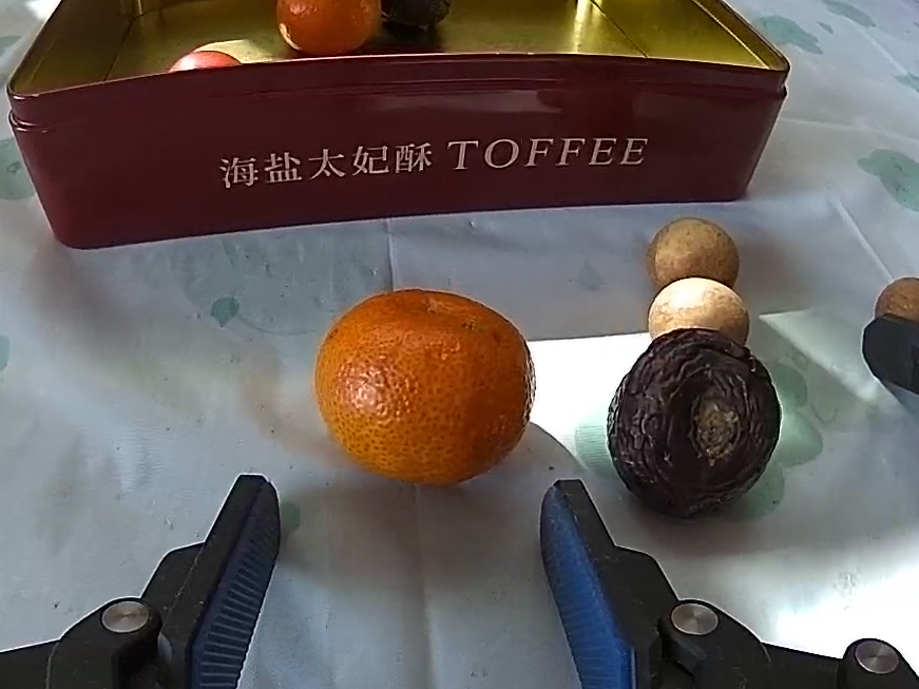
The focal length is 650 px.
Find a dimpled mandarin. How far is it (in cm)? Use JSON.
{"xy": [423, 377], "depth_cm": 11.3}
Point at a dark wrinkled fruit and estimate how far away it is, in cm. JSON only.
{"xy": [693, 416], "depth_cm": 12.0}
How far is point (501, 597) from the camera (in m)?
0.117
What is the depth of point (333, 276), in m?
0.169
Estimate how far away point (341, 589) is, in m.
0.117
